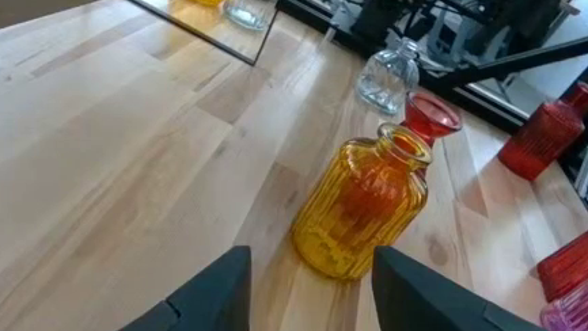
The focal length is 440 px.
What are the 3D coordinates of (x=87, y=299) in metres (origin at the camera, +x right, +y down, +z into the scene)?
(-0.097, 0.063, 0.199)

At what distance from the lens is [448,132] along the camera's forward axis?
29.3cm

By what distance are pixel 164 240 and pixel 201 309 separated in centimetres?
18.7

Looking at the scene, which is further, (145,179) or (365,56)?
(365,56)

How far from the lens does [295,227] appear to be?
29.1cm

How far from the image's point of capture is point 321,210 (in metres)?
0.27

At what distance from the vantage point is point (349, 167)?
10.00 inches

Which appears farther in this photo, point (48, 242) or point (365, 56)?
point (365, 56)

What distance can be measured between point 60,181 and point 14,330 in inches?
3.74

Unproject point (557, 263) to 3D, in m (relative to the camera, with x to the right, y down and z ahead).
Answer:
(0.234, 0.088, 0.391)

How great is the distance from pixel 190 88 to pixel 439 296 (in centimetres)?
34.7

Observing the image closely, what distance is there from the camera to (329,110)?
1.582 ft

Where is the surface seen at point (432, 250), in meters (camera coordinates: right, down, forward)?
(0.113, 0.070, 0.360)

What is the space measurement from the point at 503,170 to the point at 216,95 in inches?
15.33

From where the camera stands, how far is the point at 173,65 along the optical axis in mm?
409

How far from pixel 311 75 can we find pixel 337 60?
101 mm

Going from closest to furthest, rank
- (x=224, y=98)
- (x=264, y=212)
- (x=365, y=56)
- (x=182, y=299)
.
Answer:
(x=182, y=299)
(x=264, y=212)
(x=224, y=98)
(x=365, y=56)

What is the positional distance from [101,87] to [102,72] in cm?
2.4

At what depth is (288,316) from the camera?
0.798 feet

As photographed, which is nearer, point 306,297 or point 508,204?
point 306,297

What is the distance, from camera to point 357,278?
281 millimetres

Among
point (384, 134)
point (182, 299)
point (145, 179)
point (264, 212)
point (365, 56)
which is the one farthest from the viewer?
point (365, 56)

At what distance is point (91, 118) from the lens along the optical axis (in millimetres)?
299
